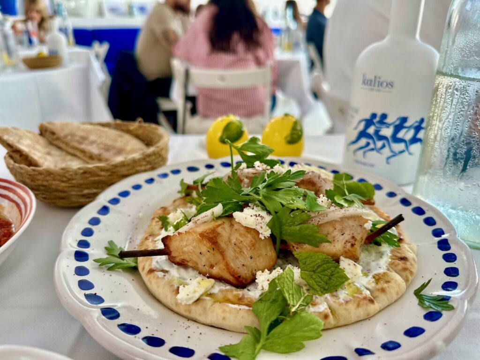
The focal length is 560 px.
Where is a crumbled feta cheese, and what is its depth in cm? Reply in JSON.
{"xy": [254, 219], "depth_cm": 40.0}
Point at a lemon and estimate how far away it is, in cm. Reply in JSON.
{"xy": [224, 134], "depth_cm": 62.3}
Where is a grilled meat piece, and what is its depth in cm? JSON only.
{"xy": [222, 251], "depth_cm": 39.6}
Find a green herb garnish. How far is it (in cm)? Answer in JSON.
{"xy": [116, 258], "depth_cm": 41.9}
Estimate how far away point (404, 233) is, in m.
0.464
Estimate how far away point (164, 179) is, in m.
0.554
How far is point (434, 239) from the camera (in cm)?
44.5
